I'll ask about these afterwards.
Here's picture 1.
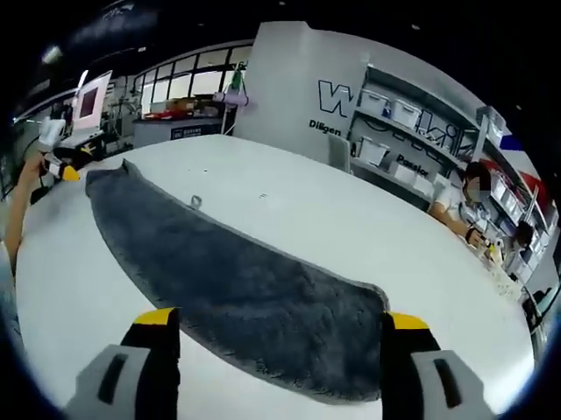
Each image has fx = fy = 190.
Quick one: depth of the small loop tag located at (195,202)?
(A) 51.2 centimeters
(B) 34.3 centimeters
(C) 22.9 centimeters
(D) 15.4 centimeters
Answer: (B) 34.3 centimeters
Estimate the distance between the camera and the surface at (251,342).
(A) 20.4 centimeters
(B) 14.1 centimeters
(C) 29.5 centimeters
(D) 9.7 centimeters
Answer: (B) 14.1 centimeters
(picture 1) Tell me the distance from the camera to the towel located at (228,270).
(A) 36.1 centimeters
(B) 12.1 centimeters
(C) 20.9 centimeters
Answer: (C) 20.9 centimeters
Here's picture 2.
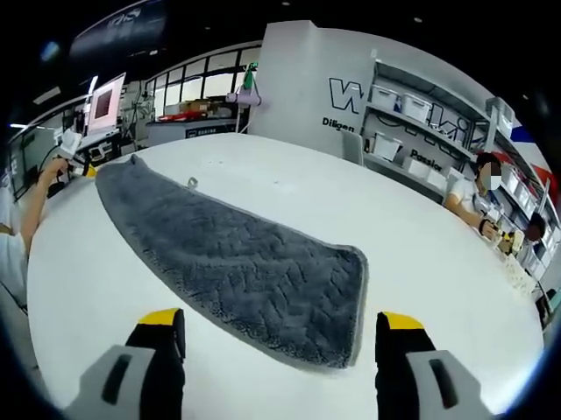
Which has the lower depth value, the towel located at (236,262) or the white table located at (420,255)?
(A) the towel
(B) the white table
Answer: (A) the towel
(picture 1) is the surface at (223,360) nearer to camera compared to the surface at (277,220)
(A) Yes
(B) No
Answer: (A) Yes
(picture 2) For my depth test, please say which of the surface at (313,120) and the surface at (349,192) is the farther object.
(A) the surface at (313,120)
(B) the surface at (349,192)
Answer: (A) the surface at (313,120)
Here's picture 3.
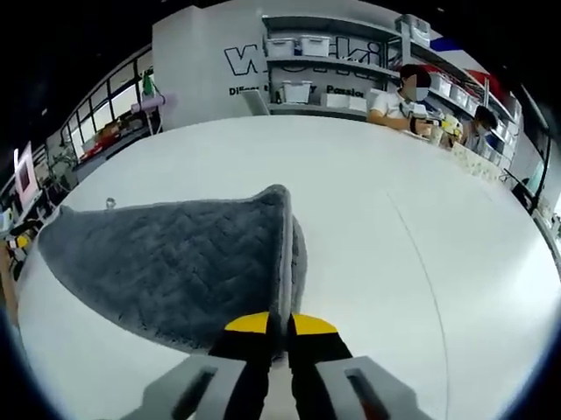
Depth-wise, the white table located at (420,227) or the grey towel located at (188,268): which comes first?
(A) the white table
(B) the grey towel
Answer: (B) the grey towel
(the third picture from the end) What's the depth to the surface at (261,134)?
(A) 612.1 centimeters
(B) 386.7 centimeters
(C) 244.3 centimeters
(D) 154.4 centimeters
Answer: (C) 244.3 centimeters
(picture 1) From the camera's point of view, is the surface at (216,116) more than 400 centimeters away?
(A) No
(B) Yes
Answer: (A) No
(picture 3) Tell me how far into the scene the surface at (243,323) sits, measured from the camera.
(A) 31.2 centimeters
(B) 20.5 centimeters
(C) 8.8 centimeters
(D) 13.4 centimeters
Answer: (C) 8.8 centimeters
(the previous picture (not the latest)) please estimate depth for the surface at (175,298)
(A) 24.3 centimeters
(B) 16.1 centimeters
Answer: (B) 16.1 centimeters
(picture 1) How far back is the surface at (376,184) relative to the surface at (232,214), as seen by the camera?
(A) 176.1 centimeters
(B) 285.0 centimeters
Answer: (A) 176.1 centimeters
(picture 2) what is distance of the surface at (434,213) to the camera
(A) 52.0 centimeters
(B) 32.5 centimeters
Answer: (A) 52.0 centimeters
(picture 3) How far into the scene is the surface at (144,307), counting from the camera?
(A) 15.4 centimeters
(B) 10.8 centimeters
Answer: (B) 10.8 centimeters
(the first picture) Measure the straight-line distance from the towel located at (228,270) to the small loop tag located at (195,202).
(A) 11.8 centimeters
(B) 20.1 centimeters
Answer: (B) 20.1 centimeters
